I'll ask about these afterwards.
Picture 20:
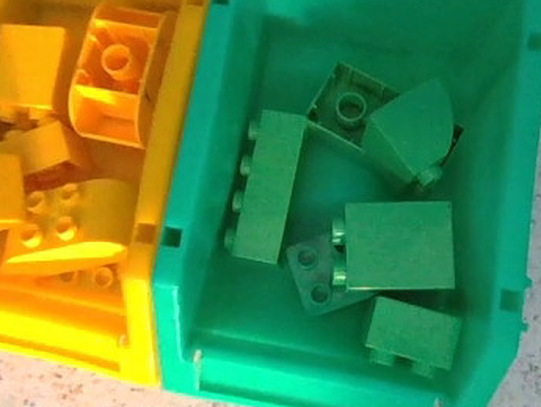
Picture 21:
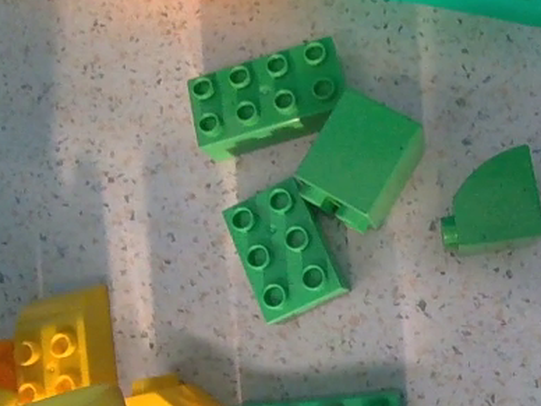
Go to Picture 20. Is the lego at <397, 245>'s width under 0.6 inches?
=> no
